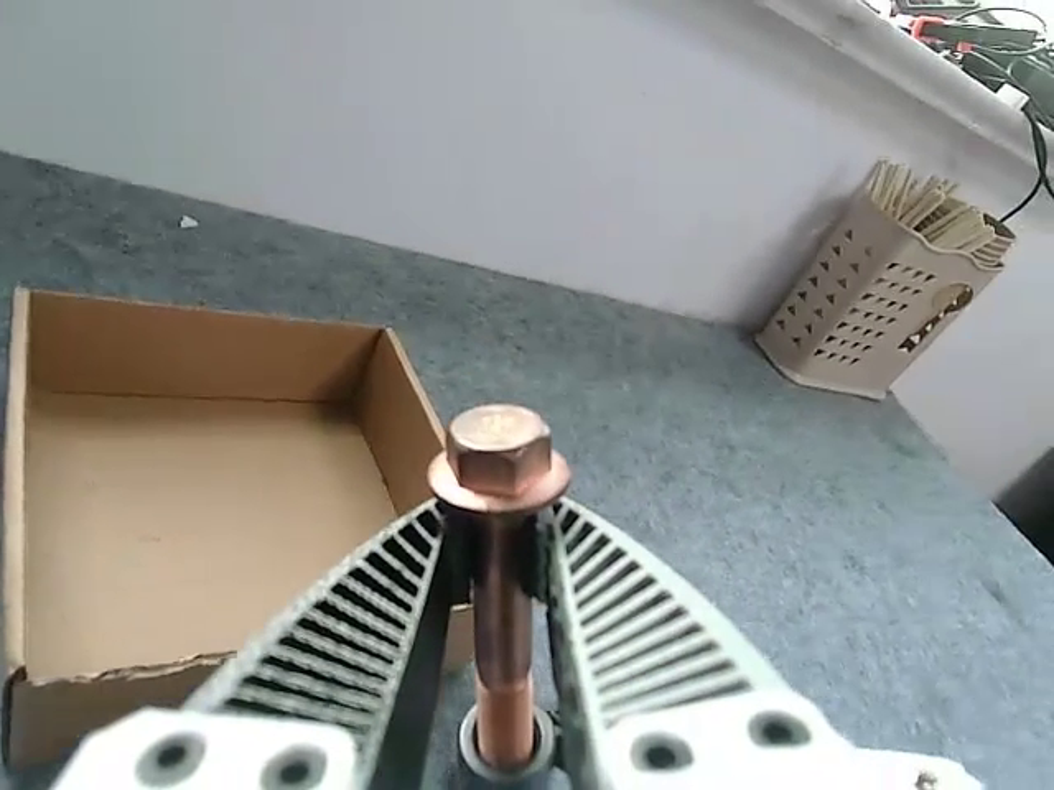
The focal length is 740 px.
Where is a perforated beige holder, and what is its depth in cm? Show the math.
Position in the image: (876, 295)
Edge pixels: (817, 388), (923, 241)
Size in the image = √((923 − 817)² + (388 − 241)²) = 181 px
Real size ≈ 15.3 cm
Distance from the camera = focal length × real size / size in the image = 740 × 15.3 / 181 = 62.6 cm
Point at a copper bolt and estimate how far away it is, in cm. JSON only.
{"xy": [499, 473], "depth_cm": 11.4}
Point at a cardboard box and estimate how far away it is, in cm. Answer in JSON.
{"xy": [203, 456], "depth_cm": 31.0}
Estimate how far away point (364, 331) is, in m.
0.347
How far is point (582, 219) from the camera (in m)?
0.555
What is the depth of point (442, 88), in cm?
45.3
